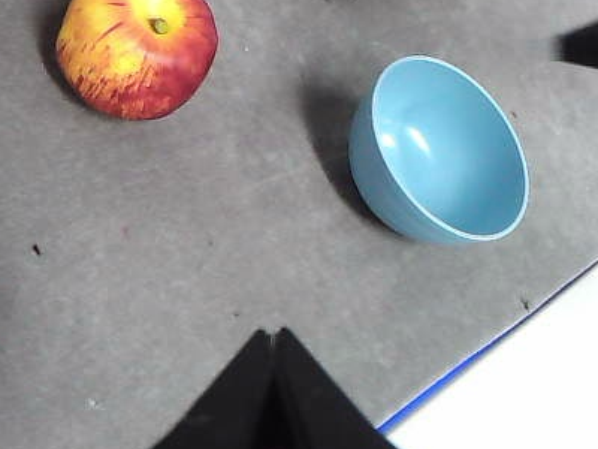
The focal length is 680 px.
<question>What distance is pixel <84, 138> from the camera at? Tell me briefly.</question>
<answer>Roughly 34.3 cm.</answer>
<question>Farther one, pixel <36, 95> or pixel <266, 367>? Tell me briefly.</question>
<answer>Pixel <36, 95> is farther.</answer>
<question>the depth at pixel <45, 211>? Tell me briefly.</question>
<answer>31.9 cm, roughly.</answer>
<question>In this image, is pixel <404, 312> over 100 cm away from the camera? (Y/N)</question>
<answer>N</answer>
